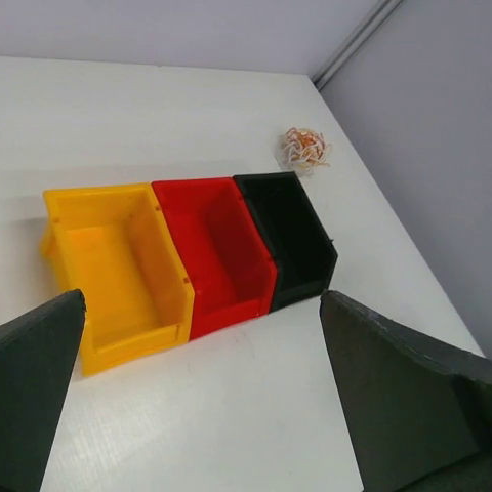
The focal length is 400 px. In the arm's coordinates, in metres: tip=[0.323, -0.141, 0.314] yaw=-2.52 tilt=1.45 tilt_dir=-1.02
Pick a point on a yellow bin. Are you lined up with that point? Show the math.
Yellow bin: at (108, 246)
Where the gripper would land if lowered straight down: (54, 416)
Error right in the image: about 0.025 m
Error up in the image: about 0.191 m
Image right, in the arm's axes = (cos(yaw), sin(yaw)) = (cos(-2.52), sin(-2.52)) = (-0.813, -0.582)
Image up, in the arm's axes = (-sin(yaw), cos(yaw)) = (0.582, -0.813)
Move = error right * image right + error up * image up = 0.025 * (-0.813, -0.582) + 0.191 * (0.582, -0.813) = (0.091, -0.170) m
Goal = tip + move = (0.323, -0.141) + (0.091, -0.170) = (0.414, -0.311) m
Distance to move = sqrt(0.091^2 + (-0.170)^2) = 0.193 m
Lined up (within 0.02 m)? 0.193 >= 0.02, so no
